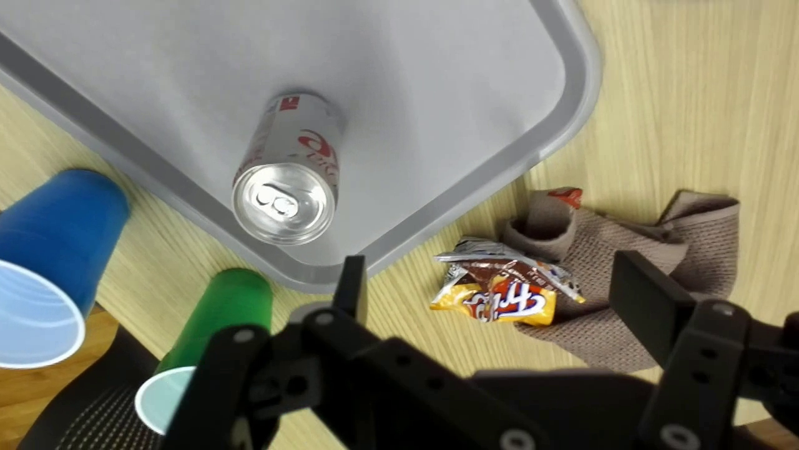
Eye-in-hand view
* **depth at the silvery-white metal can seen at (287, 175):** 23.6 cm.
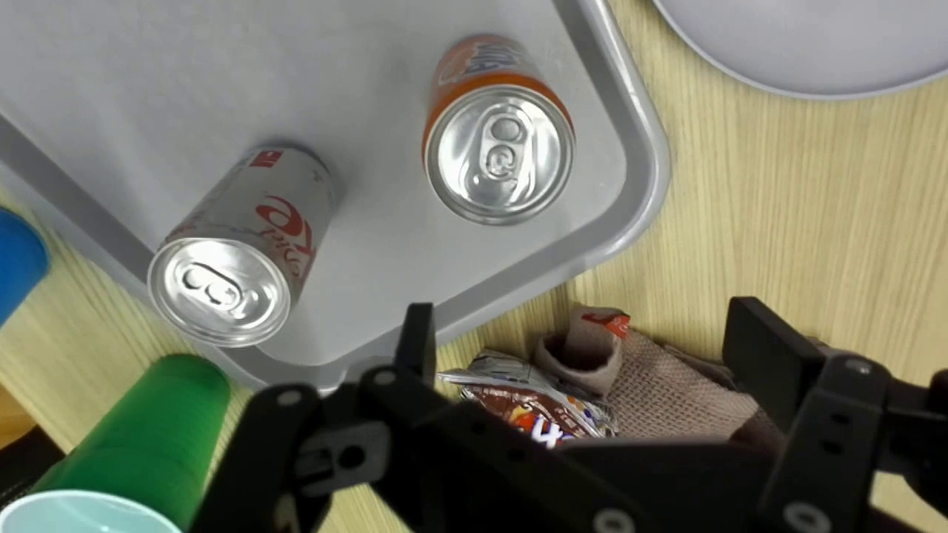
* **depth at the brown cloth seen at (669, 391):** 35.7 cm.
